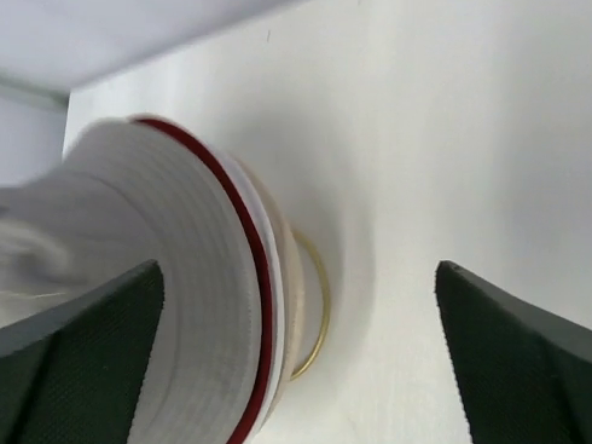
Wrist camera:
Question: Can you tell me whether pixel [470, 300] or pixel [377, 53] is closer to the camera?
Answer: Pixel [470, 300]

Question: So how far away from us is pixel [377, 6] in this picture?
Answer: 41.6 cm

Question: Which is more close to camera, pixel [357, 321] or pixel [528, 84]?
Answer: Pixel [528, 84]

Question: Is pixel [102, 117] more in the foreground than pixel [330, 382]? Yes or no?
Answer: No

